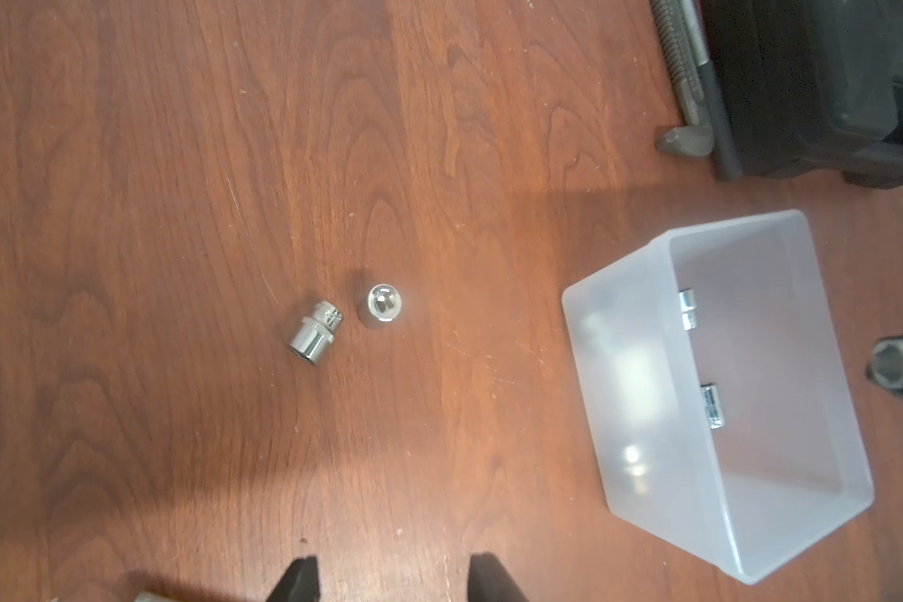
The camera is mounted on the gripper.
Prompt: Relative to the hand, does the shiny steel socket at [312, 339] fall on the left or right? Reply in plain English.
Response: Easy: left.

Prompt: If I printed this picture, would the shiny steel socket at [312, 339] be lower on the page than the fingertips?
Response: No.

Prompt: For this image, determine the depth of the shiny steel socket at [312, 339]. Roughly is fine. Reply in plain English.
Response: Its depth is about 7 inches.

